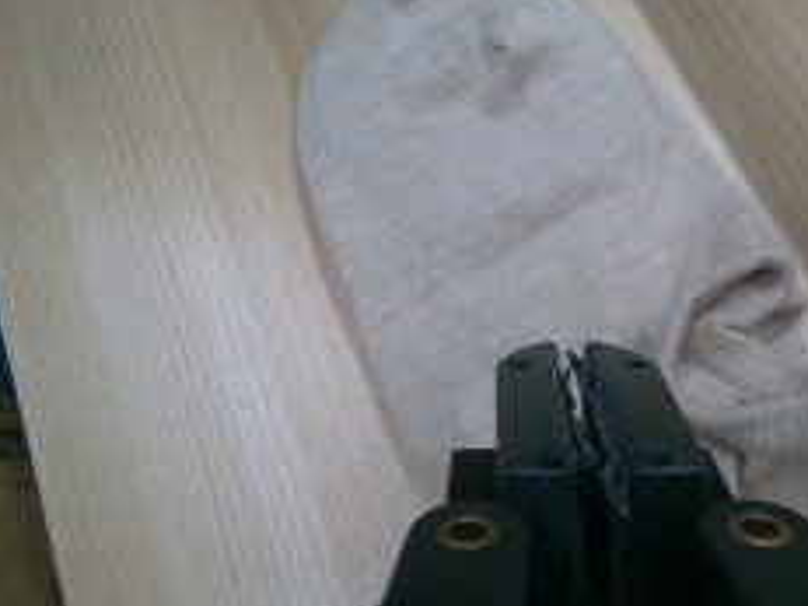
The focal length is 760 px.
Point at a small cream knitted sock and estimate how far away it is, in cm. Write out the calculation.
Position in the image: (536, 218)
Endpoints: (397, 429), (751, 195)
Size in the image = √((751 − 397)² + (429 − 195)²) = 424 px
True size ≈ 9.3 cm
Distance = focal length × true size / size in the image = 760 × 9.3 / 424 = 16.7 cm
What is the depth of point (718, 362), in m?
0.154
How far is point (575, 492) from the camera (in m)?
0.073
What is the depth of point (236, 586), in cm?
15.3
